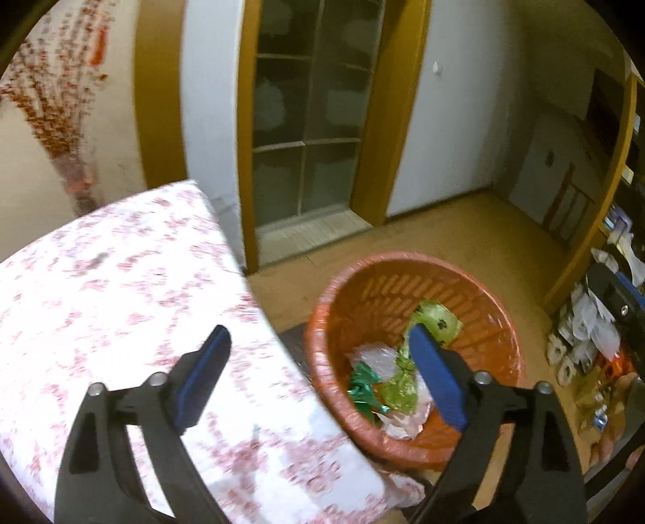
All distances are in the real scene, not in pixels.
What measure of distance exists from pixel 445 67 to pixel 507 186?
2798 mm

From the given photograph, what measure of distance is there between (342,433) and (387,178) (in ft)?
5.047

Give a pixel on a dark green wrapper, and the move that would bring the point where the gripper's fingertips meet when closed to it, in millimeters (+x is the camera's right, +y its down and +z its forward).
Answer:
[363, 387], offset (55, 123, 154)

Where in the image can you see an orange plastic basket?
[363, 282]

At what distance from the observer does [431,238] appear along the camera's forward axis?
5.760 feet

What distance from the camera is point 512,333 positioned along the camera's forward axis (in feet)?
0.813

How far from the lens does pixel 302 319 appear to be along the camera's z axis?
1.106 metres

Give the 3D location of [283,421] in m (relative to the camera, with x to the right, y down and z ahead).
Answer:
(-0.027, 0.115, 0.153)

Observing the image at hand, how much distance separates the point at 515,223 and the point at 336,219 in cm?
242.0

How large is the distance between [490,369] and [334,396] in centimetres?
24.8

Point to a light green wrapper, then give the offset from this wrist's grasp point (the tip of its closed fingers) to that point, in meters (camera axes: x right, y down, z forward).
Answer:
[437,321], offset (0.182, 0.054, 0.215)

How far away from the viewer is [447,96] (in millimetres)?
1286

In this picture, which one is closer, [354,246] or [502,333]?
[502,333]

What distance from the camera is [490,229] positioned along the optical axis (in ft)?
6.816

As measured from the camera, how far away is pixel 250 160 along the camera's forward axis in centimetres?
87.1

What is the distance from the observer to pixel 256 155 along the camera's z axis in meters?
1.178

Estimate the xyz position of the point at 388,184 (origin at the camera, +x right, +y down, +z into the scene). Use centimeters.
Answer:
(44.1, -50.7, 150.0)

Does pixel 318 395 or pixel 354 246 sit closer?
pixel 318 395

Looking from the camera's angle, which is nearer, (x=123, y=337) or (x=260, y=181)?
(x=123, y=337)

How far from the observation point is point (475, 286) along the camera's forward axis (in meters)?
0.307
